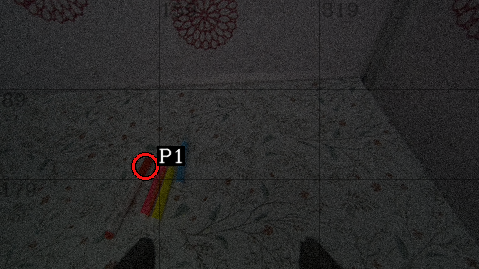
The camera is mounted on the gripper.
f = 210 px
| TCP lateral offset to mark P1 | Left 0.16 m. |
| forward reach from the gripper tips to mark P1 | 0.29 m. |
